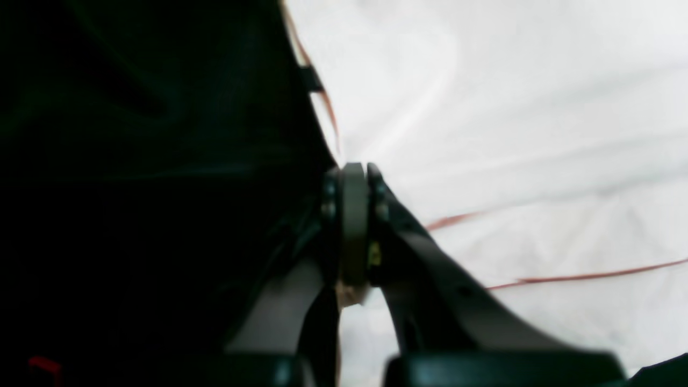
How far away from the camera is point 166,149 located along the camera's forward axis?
0.567 ft

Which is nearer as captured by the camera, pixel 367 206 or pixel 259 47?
pixel 367 206

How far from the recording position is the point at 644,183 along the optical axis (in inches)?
5.70

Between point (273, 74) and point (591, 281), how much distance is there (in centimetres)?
20.5

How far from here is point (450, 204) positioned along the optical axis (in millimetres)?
149

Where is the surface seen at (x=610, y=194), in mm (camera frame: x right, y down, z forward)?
(134, -1, 148)

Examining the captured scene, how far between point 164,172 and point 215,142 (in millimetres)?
38

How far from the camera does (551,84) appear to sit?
0.146 m

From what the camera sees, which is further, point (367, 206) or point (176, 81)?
point (176, 81)

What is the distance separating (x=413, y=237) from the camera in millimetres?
81

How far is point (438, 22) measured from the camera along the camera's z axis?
149mm

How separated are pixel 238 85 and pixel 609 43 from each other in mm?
191

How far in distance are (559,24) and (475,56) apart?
4.2cm

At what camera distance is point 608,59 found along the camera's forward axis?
142 millimetres

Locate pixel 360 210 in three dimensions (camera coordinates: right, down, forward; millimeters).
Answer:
(4, 5, 98)

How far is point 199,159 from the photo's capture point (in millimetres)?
171

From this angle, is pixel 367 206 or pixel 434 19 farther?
pixel 434 19

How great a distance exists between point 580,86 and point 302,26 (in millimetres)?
145

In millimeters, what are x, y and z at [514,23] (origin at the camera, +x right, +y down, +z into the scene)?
(83, -87, 146)

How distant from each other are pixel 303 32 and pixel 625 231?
198 mm

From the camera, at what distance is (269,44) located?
158 mm
